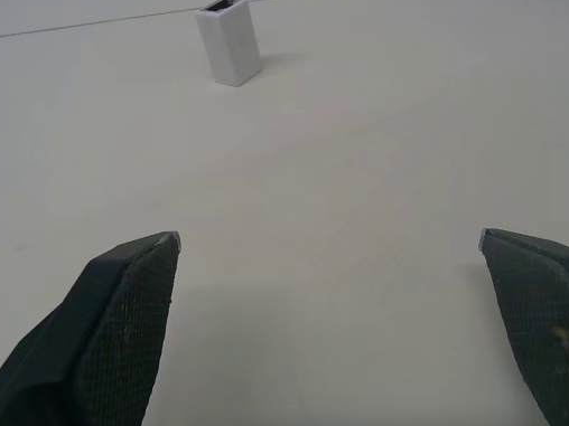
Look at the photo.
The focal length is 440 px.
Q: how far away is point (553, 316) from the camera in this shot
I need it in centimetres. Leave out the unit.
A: 7.2
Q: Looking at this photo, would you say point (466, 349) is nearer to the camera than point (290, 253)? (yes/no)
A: yes
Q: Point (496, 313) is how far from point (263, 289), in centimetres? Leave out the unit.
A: 5.8
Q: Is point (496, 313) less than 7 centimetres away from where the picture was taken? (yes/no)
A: no
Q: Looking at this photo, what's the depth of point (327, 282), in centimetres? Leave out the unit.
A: 11.9
